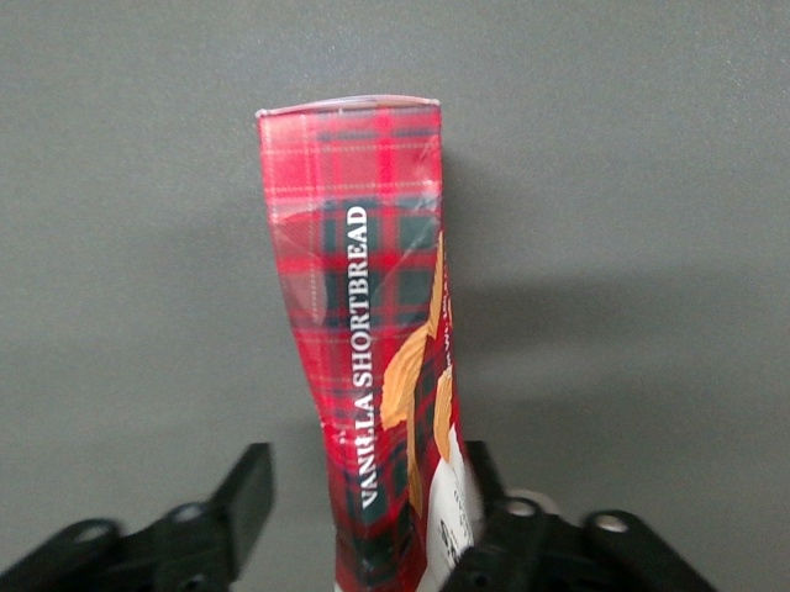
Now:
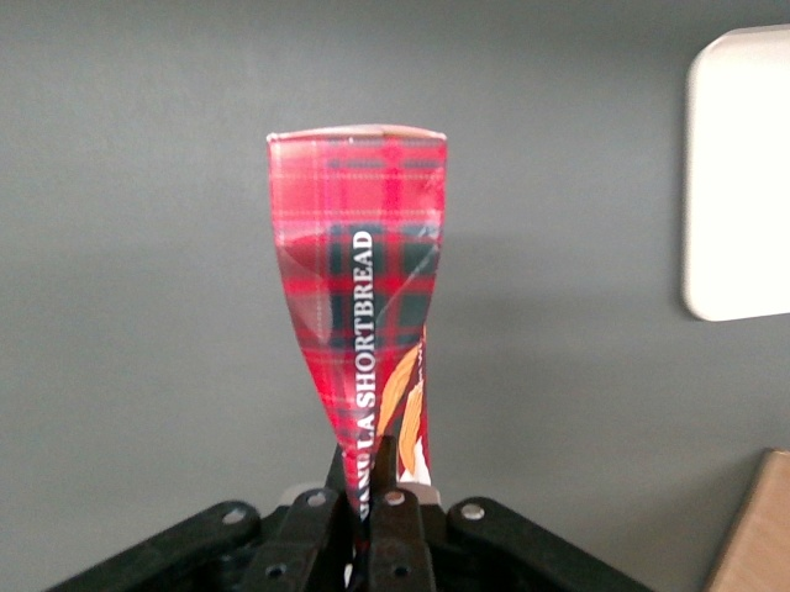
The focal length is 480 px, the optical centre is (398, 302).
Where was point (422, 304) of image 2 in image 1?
moved
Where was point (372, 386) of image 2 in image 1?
moved
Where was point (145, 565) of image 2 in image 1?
on the gripper
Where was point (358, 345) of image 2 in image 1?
moved
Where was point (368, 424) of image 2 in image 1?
moved
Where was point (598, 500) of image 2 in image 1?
out of view
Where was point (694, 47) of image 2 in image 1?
out of view
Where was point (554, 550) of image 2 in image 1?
on the gripper
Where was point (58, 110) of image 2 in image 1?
out of view
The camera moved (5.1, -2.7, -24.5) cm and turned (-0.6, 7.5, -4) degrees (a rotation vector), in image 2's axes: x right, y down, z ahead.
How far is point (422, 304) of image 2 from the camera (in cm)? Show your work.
Match in image 1: it moved, so can't triangulate
Depth ≈ 11.4 cm
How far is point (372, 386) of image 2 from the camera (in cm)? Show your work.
Match in image 1: it moved, so can't triangulate
Depth ≈ 11.6 cm
